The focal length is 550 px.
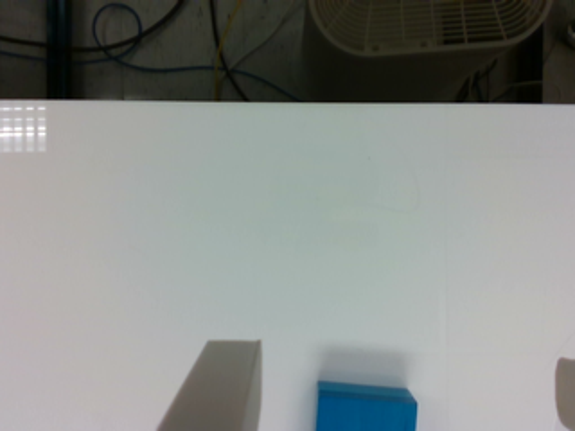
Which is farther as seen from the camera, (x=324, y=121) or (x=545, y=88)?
(x=545, y=88)

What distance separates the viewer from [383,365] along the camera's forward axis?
1.340ft

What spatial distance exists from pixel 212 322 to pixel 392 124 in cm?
19.6

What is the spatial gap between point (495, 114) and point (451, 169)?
0.050 meters

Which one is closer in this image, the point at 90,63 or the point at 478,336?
the point at 478,336

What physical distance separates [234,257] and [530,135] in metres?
0.233

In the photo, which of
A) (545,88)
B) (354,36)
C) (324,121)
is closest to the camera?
(324,121)

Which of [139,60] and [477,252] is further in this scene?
[139,60]

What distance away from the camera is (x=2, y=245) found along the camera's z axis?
404mm

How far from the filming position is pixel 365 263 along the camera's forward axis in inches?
15.96

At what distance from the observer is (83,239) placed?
1.325ft

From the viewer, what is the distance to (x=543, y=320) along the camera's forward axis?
0.408 metres

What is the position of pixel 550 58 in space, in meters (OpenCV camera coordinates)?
(0.587, -0.350, 1.246)

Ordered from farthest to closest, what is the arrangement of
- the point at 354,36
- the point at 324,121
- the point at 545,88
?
the point at 545,88 → the point at 354,36 → the point at 324,121

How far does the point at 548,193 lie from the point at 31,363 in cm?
39.8

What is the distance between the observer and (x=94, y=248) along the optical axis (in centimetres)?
40.4

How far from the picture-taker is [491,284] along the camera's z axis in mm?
407

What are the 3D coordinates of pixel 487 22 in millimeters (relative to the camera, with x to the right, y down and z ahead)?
(311, -300, 869)

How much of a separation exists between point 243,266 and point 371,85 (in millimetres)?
710

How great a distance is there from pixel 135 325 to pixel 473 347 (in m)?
0.249

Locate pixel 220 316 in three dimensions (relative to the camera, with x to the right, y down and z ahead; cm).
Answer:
(-5.1, 7.6, 40.6)

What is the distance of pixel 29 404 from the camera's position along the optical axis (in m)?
0.408

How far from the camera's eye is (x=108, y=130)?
401mm
